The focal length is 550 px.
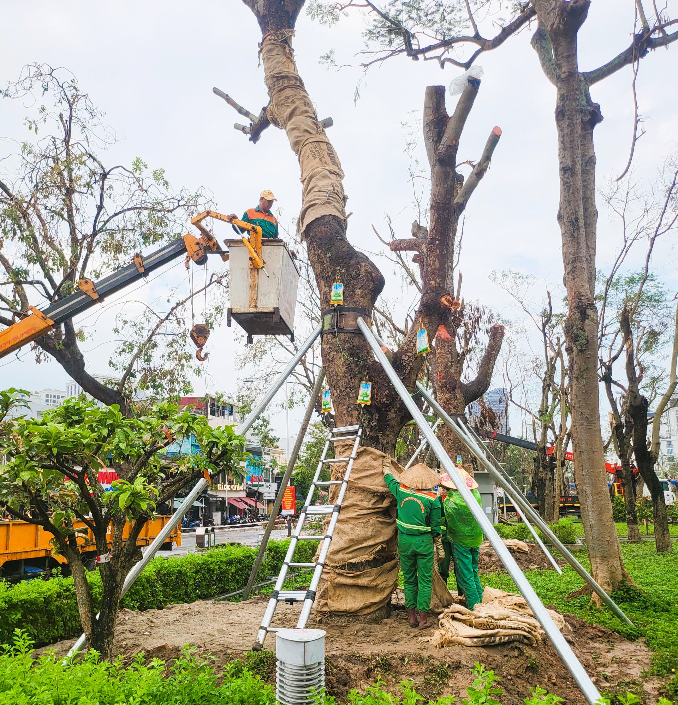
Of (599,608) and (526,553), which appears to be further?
(526,553)

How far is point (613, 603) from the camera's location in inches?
220

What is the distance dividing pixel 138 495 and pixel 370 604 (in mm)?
2633

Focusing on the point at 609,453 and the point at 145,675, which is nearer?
the point at 145,675

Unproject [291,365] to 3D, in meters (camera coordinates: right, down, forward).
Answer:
(-0.50, 0.14, 5.84)

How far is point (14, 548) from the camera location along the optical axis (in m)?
9.11

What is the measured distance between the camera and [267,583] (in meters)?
8.96

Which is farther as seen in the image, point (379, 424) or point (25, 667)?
point (379, 424)

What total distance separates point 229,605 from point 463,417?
4.99 meters

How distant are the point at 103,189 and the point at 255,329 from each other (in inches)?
287

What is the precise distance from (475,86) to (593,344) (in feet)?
11.3

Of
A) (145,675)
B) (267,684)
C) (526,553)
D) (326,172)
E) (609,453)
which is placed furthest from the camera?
(609,453)

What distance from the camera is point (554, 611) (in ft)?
17.9

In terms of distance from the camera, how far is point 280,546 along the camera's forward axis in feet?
34.1

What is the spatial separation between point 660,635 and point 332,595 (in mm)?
2957

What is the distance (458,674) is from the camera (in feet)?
12.0

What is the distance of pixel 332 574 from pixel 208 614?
181 cm

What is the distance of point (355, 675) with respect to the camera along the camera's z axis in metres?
3.53

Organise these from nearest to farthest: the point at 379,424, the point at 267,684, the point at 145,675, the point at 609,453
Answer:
the point at 145,675 → the point at 267,684 → the point at 379,424 → the point at 609,453

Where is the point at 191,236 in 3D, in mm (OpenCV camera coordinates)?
(-1861, -1466, 6918)

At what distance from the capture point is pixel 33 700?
2357 mm

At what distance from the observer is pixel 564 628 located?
5.01m

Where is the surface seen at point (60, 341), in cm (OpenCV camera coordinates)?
(-544, -21, 1068)
